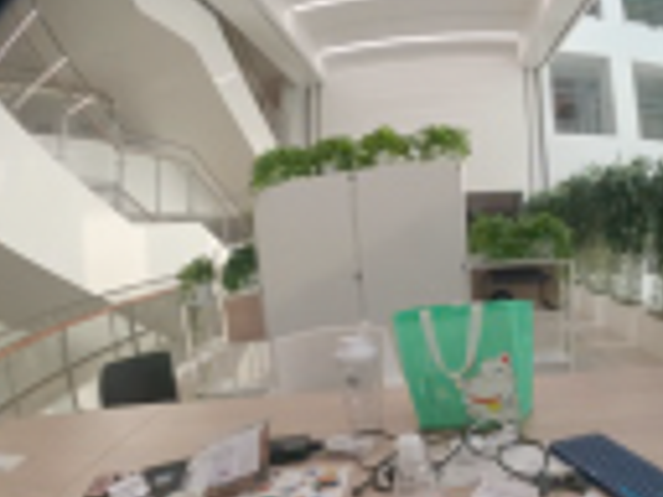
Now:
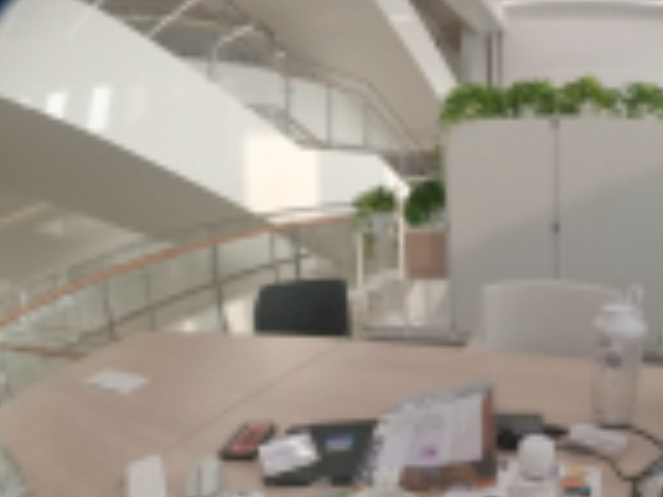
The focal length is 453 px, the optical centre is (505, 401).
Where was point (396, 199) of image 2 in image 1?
[214, 267]
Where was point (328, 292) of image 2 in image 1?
[157, 364]
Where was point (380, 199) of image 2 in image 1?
[200, 270]
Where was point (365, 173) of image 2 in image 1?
[189, 243]
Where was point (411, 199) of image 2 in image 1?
[229, 266]
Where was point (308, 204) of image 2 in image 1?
[139, 281]
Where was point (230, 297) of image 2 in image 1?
[80, 382]
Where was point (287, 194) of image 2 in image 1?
[120, 272]
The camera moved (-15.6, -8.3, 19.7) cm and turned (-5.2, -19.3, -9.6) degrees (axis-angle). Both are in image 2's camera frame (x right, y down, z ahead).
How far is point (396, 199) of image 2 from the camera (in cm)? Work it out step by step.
Same point in image 1: (214, 267)
Lens distortion: too large to triangulate
Depth by eye ≈ 304.1 cm
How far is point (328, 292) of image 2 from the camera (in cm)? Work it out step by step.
Same point in image 1: (157, 364)
Lens distortion: too large to triangulate
Depth by eye ≈ 162.1 cm
